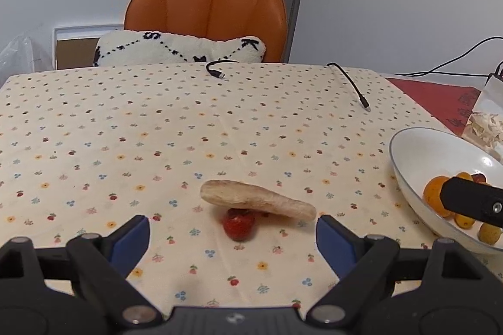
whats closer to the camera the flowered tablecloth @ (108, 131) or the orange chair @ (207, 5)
The flowered tablecloth sits closer.
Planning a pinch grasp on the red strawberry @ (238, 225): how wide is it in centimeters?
roughly 2.5 centimetres
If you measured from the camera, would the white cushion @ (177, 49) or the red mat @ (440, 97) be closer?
Should be the red mat.
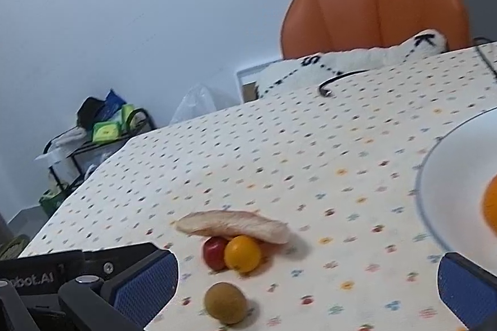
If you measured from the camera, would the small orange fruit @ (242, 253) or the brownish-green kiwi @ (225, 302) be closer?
Should be the brownish-green kiwi.
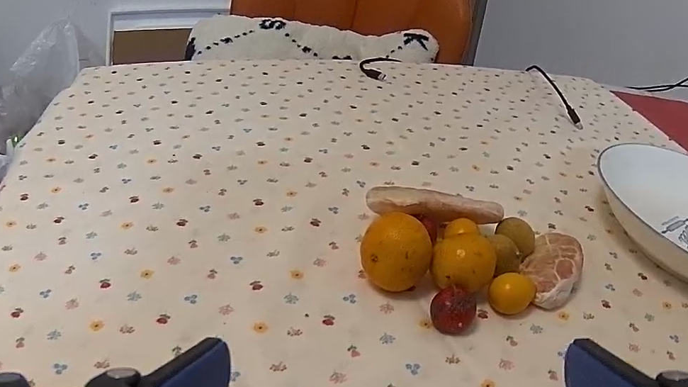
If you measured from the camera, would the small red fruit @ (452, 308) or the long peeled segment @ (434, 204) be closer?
Should be the small red fruit.
